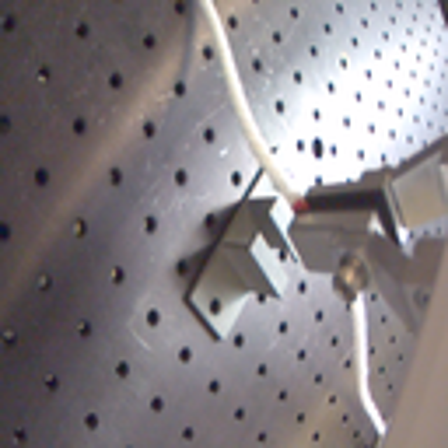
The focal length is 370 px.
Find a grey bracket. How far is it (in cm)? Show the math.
Pixel: (246, 260)
Edges: (217, 244), (286, 286)
Apparent size = √((286 − 217)² + (286 − 244)²) = 81 px
Actual size ≈ 3.9 cm
Distance from the camera = focal length × actual size / apparent size = 370 × 3.9 / 81 = 17.8 cm
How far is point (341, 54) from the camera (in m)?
0.259
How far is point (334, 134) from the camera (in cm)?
25.3
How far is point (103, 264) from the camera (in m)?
0.162
